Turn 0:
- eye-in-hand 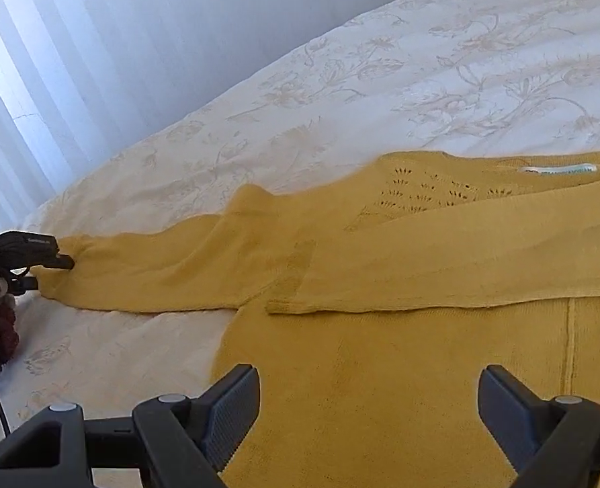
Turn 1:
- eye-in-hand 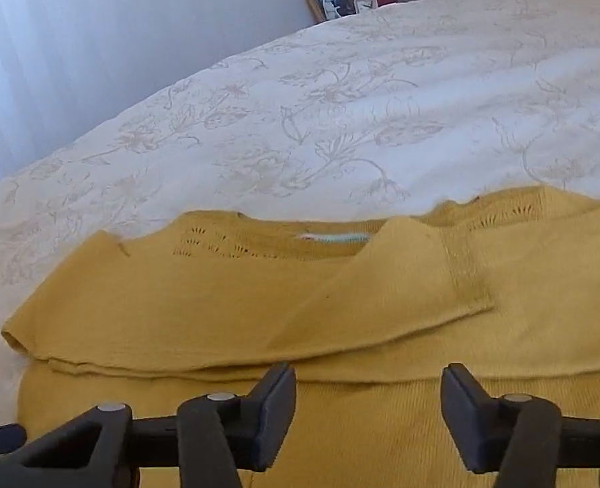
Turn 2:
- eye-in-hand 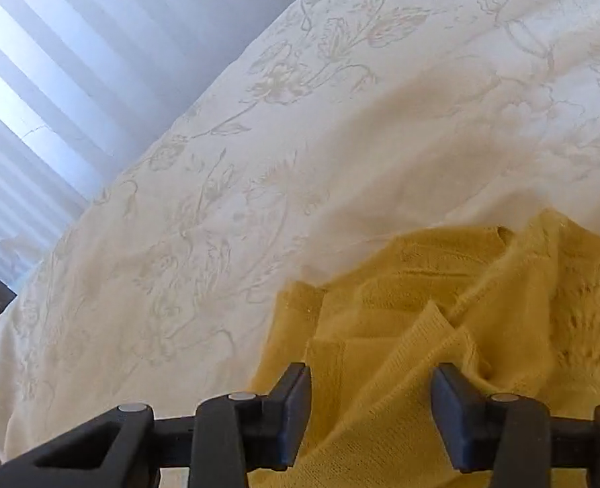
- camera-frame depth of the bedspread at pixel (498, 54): 29 centimetres
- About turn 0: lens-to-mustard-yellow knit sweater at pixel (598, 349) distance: 19 centimetres
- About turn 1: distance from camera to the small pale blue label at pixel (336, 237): 35 centimetres
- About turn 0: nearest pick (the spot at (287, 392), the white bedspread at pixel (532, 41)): the spot at (287, 392)
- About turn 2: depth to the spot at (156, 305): 39 centimetres
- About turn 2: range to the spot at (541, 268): 15 centimetres
